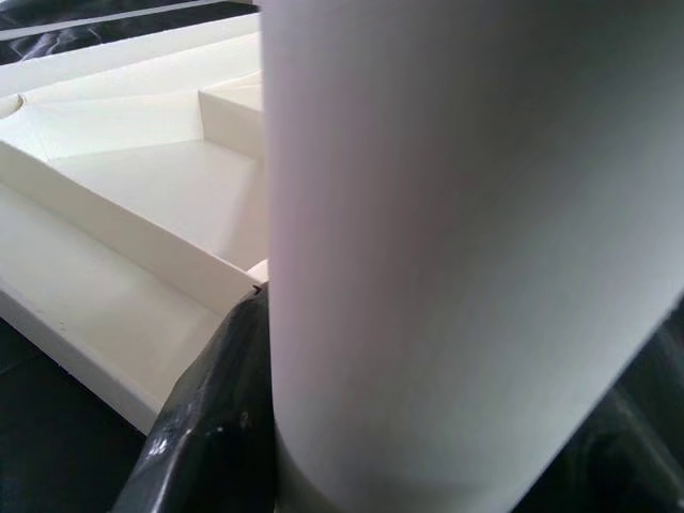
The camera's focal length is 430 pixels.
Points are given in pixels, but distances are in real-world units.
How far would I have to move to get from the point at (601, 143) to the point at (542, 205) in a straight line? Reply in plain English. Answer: Roughly 0.008m in a straight line.
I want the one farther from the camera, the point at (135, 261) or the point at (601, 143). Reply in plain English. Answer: The point at (135, 261).
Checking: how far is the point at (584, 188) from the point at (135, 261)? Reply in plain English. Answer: They're about 0.196m apart.
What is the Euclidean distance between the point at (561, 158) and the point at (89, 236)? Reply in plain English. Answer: approx 0.220m
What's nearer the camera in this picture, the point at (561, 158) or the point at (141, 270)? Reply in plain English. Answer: The nearer one is the point at (561, 158).
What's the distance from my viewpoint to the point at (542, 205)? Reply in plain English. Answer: I'd estimate 0.046m.
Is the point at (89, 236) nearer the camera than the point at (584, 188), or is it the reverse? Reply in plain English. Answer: It looks like the point at (584, 188) is nearer.
